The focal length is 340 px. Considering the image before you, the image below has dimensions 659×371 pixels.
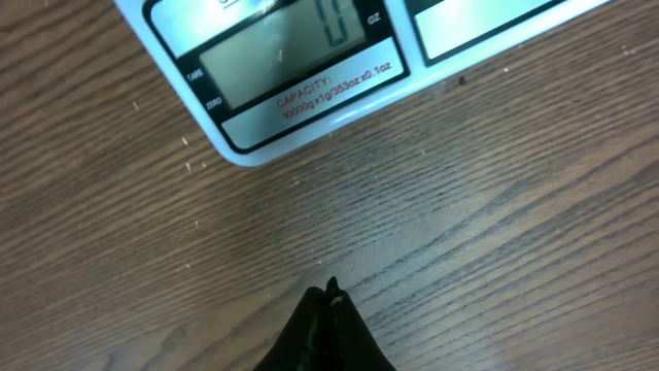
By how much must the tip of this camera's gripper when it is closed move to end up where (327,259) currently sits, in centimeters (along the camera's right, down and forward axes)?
(0.0, 0.1, 6.3)

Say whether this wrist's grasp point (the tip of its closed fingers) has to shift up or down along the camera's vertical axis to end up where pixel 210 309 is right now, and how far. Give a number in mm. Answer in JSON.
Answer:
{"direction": "down", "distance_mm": 30}

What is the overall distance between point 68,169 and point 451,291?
184 mm

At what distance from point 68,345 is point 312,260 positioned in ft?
0.484

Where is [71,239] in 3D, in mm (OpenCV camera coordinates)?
(-123, 25, 157)

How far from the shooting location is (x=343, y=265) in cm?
16.0

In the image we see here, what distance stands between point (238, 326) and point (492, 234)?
135 mm

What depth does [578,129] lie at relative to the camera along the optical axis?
0.438ft

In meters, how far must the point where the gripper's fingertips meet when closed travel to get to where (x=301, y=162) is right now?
0.064

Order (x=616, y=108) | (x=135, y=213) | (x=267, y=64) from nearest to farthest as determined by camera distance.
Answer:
1. (x=267, y=64)
2. (x=616, y=108)
3. (x=135, y=213)

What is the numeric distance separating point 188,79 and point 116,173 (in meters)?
0.064

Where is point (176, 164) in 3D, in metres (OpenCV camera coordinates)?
(-0.065, -0.009, 0.142)

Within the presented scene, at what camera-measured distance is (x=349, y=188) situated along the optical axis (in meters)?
0.145

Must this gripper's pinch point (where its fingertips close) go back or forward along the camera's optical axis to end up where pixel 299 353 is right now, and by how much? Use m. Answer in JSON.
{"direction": "back", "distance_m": 0.036}

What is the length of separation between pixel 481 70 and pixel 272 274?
0.127m

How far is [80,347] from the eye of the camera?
0.599ft

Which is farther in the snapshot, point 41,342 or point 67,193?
point 41,342

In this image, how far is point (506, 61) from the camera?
0.125m

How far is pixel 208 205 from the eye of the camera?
0.489ft

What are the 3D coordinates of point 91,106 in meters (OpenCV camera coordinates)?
(-0.096, -0.032, 0.133)

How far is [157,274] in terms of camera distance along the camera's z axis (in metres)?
0.163

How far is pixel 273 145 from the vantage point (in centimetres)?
12.4

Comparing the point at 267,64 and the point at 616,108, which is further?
the point at 616,108

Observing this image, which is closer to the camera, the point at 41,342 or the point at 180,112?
the point at 180,112

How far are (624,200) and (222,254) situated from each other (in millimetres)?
182

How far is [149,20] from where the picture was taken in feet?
0.334

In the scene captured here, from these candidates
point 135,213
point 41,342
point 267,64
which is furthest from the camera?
point 41,342
